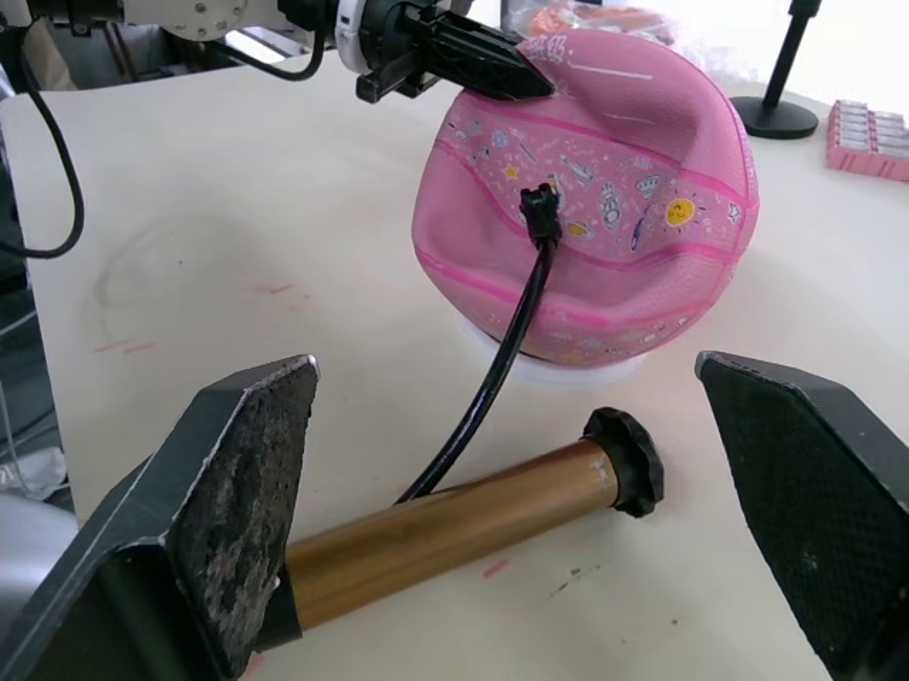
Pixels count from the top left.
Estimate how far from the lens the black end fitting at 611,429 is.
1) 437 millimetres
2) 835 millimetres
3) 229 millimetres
3

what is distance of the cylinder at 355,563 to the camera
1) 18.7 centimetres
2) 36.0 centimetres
1

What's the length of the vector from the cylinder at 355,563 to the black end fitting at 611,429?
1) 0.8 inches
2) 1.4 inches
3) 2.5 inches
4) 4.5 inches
4

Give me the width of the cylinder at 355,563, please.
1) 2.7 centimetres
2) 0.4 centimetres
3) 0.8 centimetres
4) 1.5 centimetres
1

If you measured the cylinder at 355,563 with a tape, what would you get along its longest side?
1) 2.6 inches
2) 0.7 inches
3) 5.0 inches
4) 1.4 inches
3

